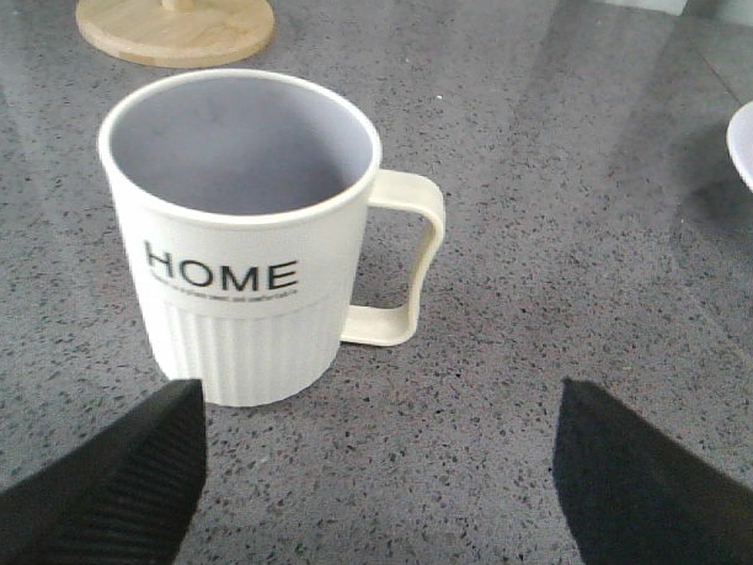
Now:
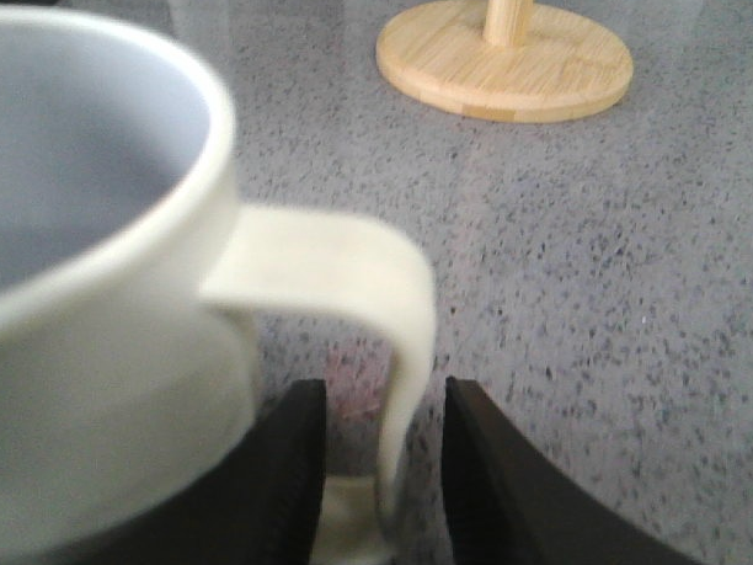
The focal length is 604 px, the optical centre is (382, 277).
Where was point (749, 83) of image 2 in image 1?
[357, 50]
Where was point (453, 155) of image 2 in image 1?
[94, 86]
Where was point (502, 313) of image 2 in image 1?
[62, 181]
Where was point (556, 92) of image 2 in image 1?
[187, 47]
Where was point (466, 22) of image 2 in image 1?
out of view
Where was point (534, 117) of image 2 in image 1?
[170, 63]
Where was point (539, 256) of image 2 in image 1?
hidden
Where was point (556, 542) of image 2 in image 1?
on the gripper
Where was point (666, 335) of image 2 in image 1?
hidden
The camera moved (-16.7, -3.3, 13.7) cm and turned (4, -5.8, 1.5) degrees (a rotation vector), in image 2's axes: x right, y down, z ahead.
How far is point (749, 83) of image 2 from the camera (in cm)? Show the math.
Same point in image 1: (357, 50)
Lens distortion: small
With the camera's turn undone = (357, 50) rotated by (-4, 5.8, -1.5) degrees = (413, 97)
Disparity in x = 413 − 749 = -336 px
Pixels from centre = 413 − 382 = 31 px
Depth = (focal length × move right − pixels from centre × move ahead) ÷ disparity = (604 × (-16.7) − 31 × 13.7) ÷ (-336) = (-10086.8 − 424.7) ÷ (-336) = -10511.5 ÷ (-336) = 31.3 cm
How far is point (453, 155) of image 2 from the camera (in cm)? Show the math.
Same point in image 1: (94, 86)
Lens distortion: small
With the camera's turn undone = (94, 86) rotated by (-4, 5.8, -1.5) degrees = (166, 145)
Disparity in x = 166 − 453 = -287 px
Pixels from centre = 166 − 382 = -216 px
Depth = (focal length × move right − pixels from centre × move ahead) ÷ disparity = (604 × (-16.7) − (-216) × 13.7) ÷ (-287) = (-10086.8 − (-2959.2)) ÷ (-287) = -7127.6 ÷ (-287) = 24.8 cm
